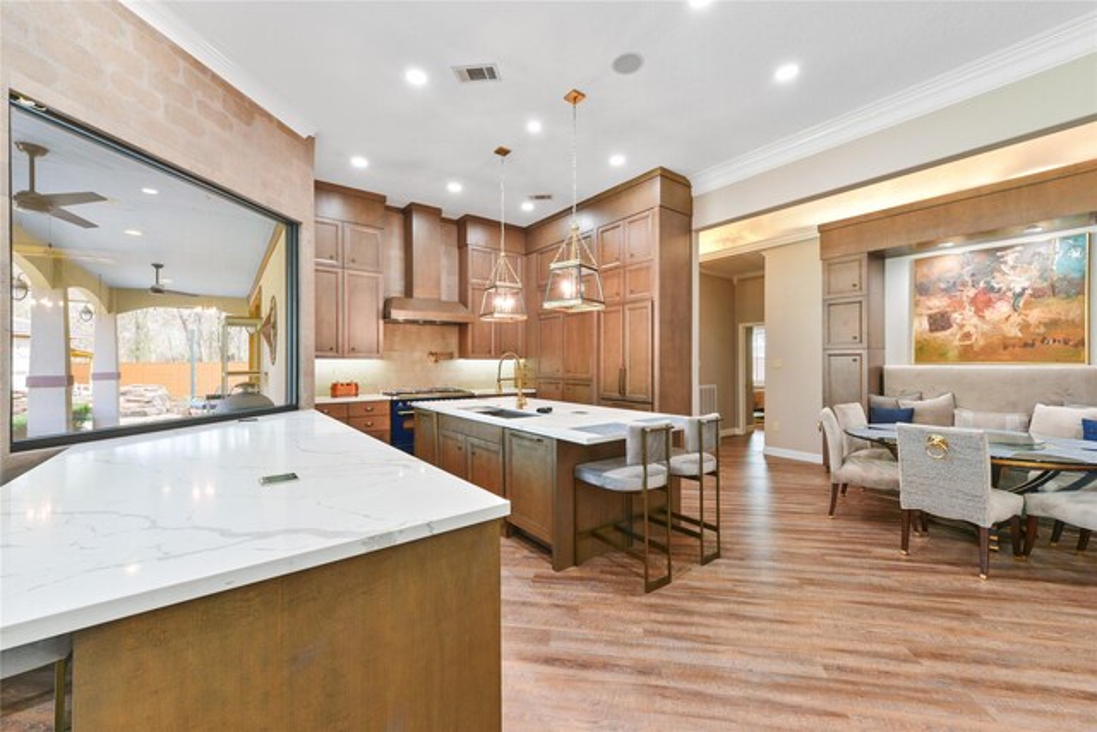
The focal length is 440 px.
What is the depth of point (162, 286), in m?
2.328
